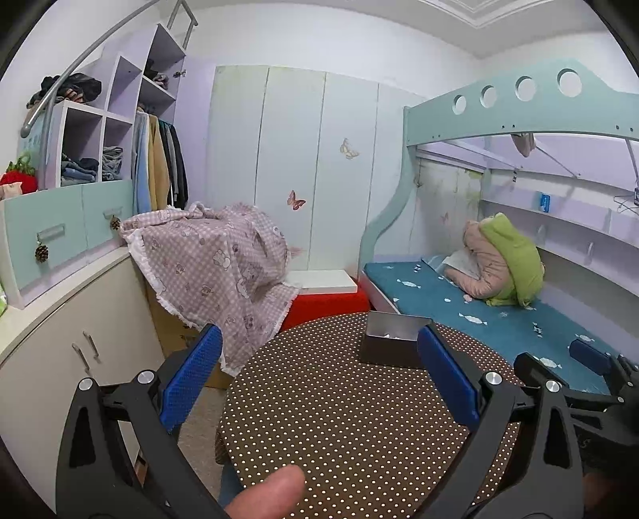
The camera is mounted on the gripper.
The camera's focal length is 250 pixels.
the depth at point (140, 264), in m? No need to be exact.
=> 0.8 metres
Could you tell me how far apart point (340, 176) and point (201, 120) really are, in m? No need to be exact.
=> 1.0 metres
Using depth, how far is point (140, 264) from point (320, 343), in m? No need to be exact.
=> 0.8 metres
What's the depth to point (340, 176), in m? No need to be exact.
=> 1.6 metres
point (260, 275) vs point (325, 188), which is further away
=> point (325, 188)
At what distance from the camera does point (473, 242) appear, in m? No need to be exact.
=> 1.4 metres
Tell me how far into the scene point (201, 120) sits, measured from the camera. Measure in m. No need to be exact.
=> 1.2 metres
